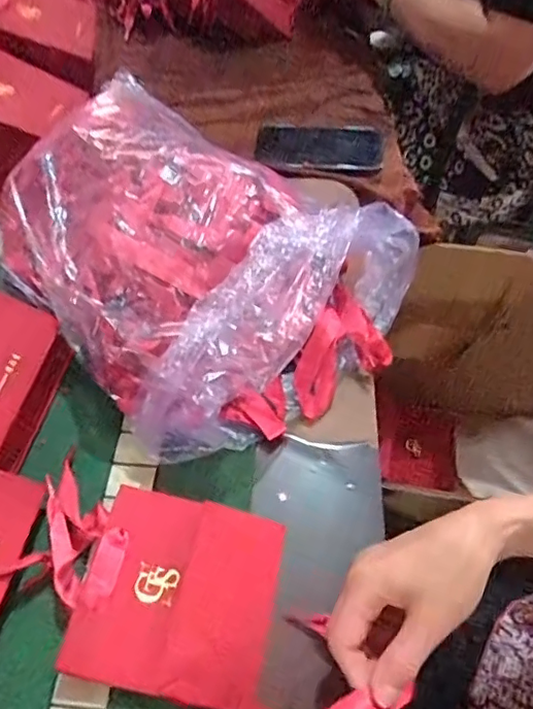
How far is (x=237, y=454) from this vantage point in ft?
1.66

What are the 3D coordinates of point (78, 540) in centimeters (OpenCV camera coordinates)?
(-14.7, 14.6, 44.9)

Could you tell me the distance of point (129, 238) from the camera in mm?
489

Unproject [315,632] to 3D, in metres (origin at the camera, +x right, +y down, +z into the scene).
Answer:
(0.036, 0.203, 0.421)

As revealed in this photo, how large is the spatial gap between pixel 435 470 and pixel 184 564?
0.64m

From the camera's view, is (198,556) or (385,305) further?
(385,305)

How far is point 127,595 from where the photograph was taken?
42.2 cm

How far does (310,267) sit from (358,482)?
0.19 metres

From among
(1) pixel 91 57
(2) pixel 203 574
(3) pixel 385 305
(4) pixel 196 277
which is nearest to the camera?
(2) pixel 203 574

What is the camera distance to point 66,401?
542 millimetres

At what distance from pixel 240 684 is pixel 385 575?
0.14m

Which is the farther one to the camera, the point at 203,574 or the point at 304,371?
the point at 304,371

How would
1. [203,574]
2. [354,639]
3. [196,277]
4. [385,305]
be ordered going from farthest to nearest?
[385,305]
[196,277]
[203,574]
[354,639]

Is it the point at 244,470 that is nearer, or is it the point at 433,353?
the point at 244,470

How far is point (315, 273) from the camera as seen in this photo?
49.6cm

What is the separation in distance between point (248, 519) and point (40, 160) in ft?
1.24

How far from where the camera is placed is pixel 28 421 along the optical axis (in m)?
0.49

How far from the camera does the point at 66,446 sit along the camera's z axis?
0.52 meters

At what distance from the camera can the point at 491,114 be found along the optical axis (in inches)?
32.72

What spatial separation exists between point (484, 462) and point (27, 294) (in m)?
0.79

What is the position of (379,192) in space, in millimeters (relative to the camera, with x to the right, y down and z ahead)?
(139, -199, 722)

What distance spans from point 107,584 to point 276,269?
0.28 metres

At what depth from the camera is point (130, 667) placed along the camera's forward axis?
1.306 feet
